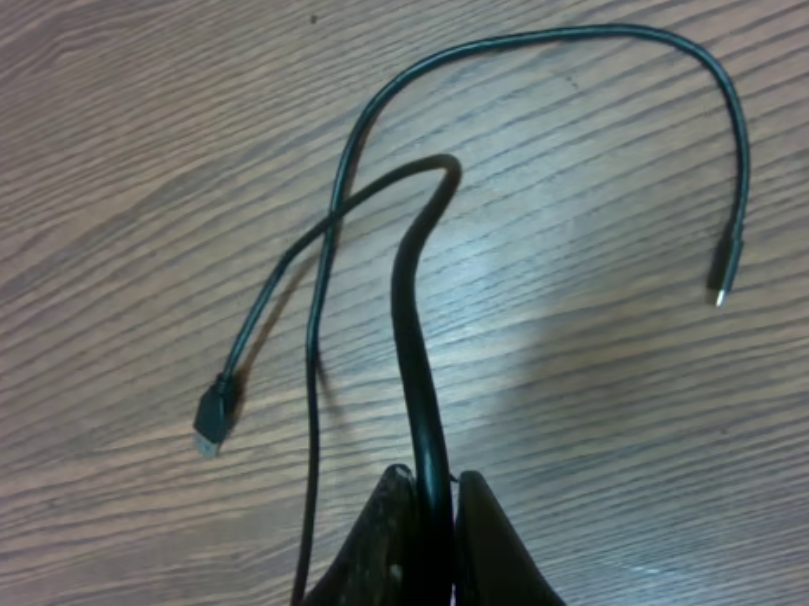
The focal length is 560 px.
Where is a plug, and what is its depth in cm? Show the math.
Position in the image: (215, 418)
Edges: (205, 455), (227, 375)
Apparent size = sqrt((227 - 205)^2 + (455 - 375)^2) = 83 px
Actual size ≈ 4.4 cm
Depth = focal length * actual size / apparent size = 560 * 4.4 / 83 = 29.7 cm
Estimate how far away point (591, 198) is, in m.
0.252
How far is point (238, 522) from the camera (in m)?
0.286
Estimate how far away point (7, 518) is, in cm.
30.7
